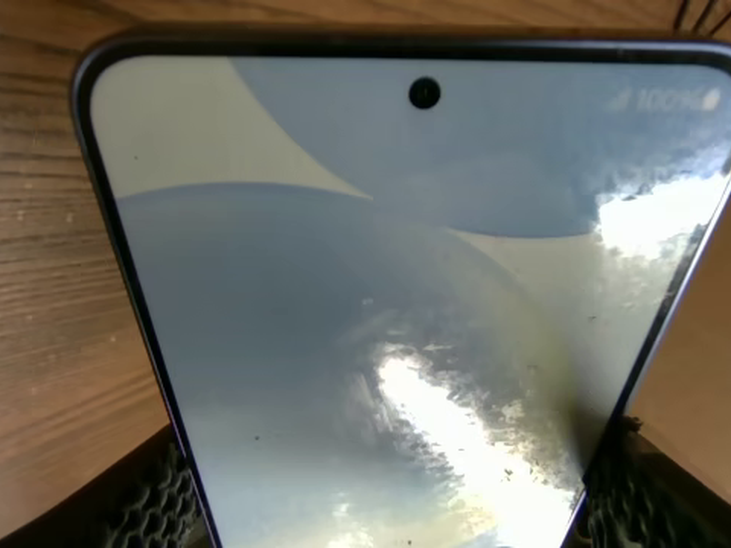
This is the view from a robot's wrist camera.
Depth-wise, of pixel (95, 98) and pixel (491, 385), the nearer is pixel (95, 98).
Pixel (648, 267) and pixel (81, 26) differ in depth, and the closer of them is pixel (648, 267).
Measured from the camera, the closer of pixel (95, 206) and pixel (105, 285) is pixel (95, 206).
